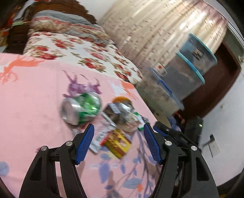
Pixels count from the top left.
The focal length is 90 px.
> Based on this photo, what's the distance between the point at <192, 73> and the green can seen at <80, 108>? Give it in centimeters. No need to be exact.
Approximately 84 centimeters
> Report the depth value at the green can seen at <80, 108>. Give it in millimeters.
Approximately 185 millimeters
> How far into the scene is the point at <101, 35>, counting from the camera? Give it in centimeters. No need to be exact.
Approximately 126 centimeters
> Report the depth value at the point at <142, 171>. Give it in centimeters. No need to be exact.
Approximately 23 centimeters
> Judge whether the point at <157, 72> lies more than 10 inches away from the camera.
Yes
